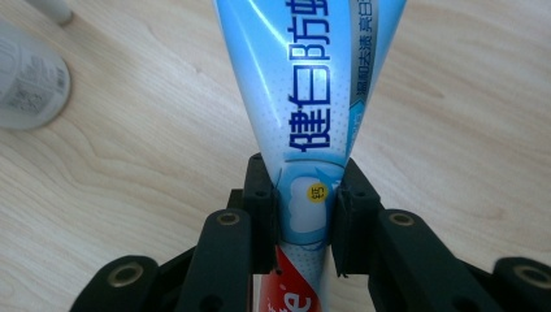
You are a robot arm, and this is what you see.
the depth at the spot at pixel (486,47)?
21.3 cm

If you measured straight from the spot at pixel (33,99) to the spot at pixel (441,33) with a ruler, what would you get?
30.1 cm

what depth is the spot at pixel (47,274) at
21.0 cm

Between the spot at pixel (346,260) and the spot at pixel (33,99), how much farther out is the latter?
11.5 cm

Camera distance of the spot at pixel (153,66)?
22.4 cm

